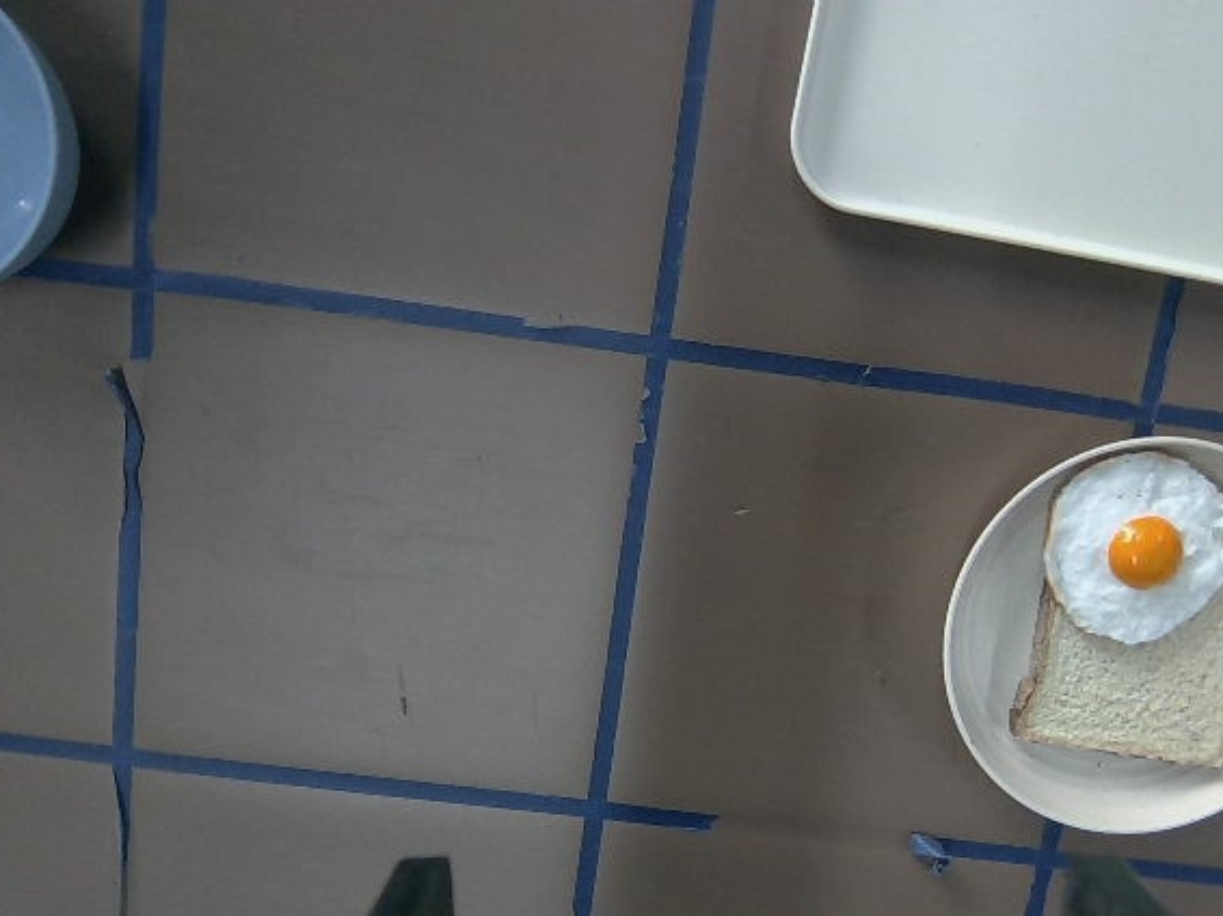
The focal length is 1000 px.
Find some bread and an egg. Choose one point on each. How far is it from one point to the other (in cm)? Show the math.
Bread: at (1157, 701), depth ~ 49.6 cm
Egg: at (1137, 545), depth ~ 46.4 cm
Gap across the image ~ 8.2 cm
Depth gap = 49.6 - 46.4 = 3.2 cm
Straight-line distance = sqrt(gap across the image**2 + depth gap**2) = sqrt(8.2**2 + 3.2**2) = 8.8 cm
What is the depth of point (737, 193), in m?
0.465
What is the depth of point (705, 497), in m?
0.491
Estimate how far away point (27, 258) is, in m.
0.432
